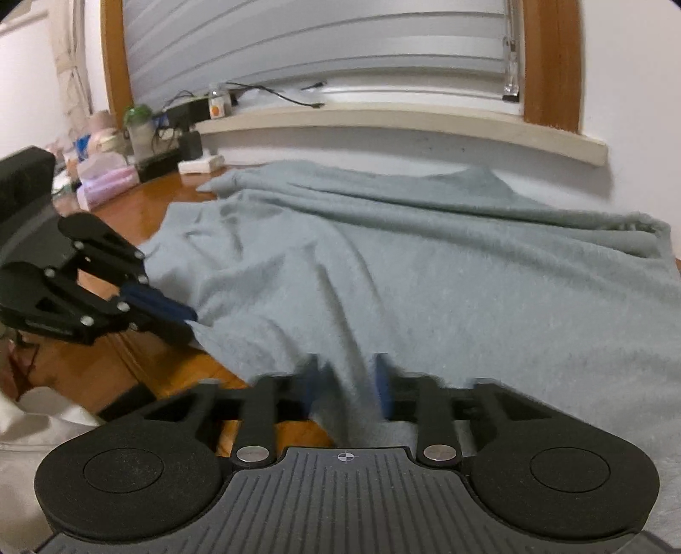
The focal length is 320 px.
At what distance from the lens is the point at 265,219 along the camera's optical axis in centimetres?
35.3

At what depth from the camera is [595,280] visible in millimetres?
227

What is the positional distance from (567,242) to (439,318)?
0.173 m

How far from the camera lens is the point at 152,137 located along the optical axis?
72.6 centimetres

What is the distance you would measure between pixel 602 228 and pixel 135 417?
1.306 ft

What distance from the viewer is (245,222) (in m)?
0.354

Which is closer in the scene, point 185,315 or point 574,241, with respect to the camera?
point 185,315

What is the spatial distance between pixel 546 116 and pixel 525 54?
0.085 meters

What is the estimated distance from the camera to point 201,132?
62.1 cm

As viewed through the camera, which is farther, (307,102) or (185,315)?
(307,102)

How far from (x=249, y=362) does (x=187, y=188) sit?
0.511 metres

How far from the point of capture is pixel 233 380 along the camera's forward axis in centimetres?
16.2

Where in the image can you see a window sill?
(383, 119)

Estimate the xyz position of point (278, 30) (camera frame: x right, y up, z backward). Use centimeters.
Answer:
(-14.3, 52.7, -48.9)

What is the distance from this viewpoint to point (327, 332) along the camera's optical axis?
18.9 cm

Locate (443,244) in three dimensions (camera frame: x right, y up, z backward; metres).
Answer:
(0.088, 0.037, -0.281)

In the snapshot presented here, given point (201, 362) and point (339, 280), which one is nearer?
point (201, 362)

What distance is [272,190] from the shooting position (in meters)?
0.385
